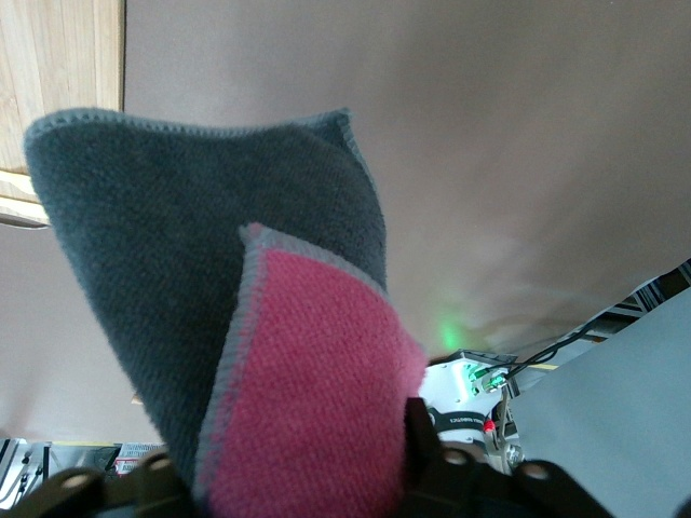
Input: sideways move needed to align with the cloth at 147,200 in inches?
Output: Left: 1.9 inches.
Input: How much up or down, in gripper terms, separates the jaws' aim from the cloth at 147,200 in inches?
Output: Up: 3.2 inches.
